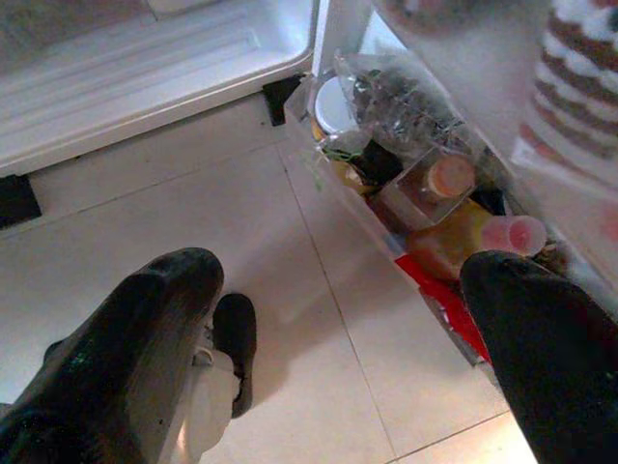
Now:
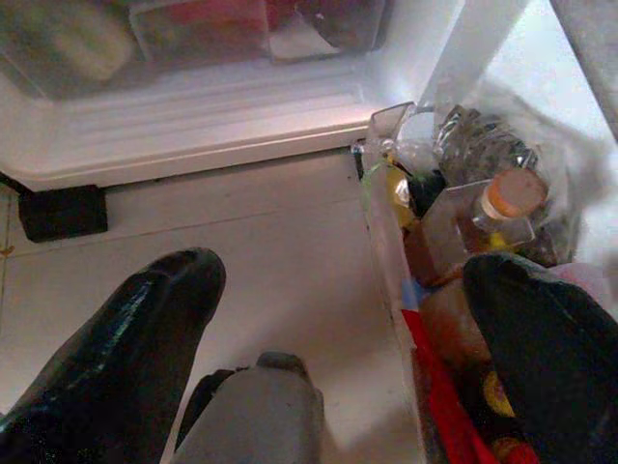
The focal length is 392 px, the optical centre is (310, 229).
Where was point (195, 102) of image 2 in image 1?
[89, 77]
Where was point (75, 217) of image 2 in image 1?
[7, 209]
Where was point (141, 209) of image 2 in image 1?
[69, 189]
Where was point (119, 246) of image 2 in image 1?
[58, 227]
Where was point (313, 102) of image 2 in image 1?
[210, 55]
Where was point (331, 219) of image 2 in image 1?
[251, 168]
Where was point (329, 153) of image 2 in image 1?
[239, 102]
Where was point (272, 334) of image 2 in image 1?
hidden
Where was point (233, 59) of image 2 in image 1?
[116, 21]
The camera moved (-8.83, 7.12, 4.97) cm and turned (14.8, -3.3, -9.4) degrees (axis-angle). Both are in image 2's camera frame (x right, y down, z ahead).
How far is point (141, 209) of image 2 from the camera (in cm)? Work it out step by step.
In image 1: (69, 189)
Lens distortion: small
With the camera's turn undone = (69, 189) rotated by (-14.8, 3.3, 9.4) degrees = (101, 254)
Parallax in y = 254 - 209 = 45 px
Pixels from centre = 254 - 229 = 25 px
Depth = (focal length * move down - pixels from centre * move ahead) / parallax = (392 * 7.12 - 25 * 4.97) / 45 = (2791.04 - 124.25) / 45 = 2666.79 / 45 = 59.3 cm
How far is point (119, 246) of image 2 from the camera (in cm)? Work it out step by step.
In image 1: (58, 227)
Lens distortion: small
With the camera's turn undone = (58, 227) rotated by (-14.8, 3.3, 9.4) degrees = (80, 289)
Parallax in y = 289 - 246 = 43 px
Pixels from centre = 289 - 229 = 60 px
Depth = (focal length * move down - pixels from centre * move ahead) / parallax = (392 * 7.12 - 60 * 4.97) / 43 = (2791.04 - 298.2) / 43 = 2492.84 / 43 = 58.0 cm
